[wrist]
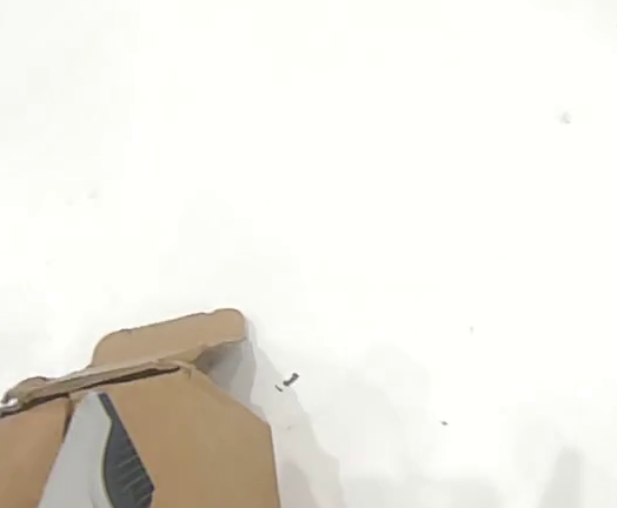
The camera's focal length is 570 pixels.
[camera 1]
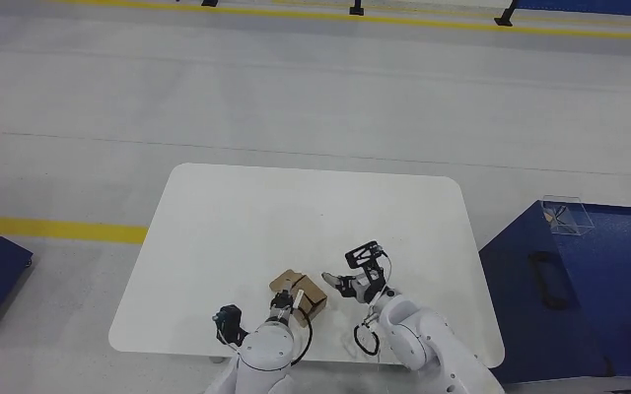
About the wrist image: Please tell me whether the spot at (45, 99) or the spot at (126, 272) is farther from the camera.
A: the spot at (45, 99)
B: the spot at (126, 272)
A: the spot at (45, 99)
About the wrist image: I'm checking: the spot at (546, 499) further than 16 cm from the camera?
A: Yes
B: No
A: Yes
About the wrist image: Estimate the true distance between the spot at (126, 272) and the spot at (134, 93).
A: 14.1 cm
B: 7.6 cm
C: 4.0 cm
A: 14.1 cm
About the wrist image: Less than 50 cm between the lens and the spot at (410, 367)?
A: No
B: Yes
B: Yes
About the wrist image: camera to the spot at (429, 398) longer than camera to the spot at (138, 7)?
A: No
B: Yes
A: No
